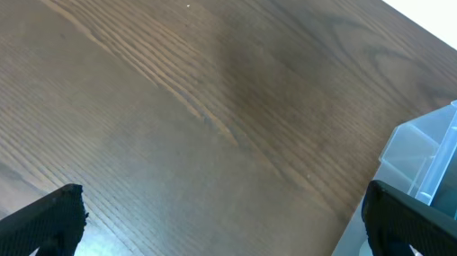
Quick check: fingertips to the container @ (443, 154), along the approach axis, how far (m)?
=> 0.16 meters
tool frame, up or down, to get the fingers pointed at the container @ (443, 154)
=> down
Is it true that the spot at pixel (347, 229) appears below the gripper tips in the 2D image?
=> yes
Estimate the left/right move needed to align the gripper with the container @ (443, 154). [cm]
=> right 23 centimeters
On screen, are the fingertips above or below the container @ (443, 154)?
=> below
